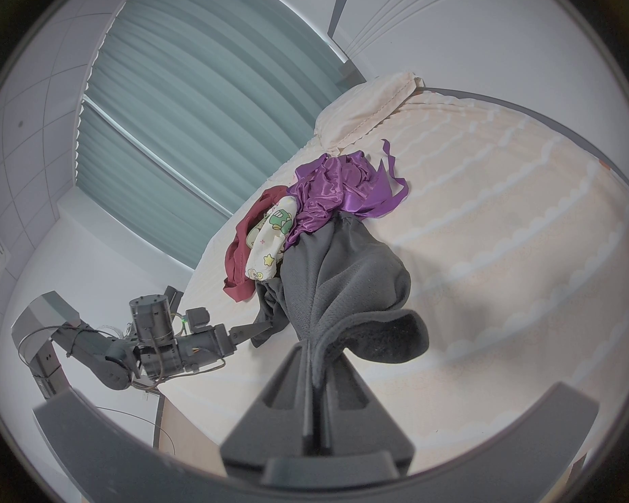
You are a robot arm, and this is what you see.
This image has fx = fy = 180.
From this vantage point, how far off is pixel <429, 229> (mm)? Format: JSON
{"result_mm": 213}
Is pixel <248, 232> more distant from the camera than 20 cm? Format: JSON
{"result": true}
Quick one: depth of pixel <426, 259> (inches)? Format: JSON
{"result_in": 7.7}
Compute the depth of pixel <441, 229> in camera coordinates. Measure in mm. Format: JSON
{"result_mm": 200}
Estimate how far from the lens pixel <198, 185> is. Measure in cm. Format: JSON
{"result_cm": 159.4}
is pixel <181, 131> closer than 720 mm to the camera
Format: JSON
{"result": false}
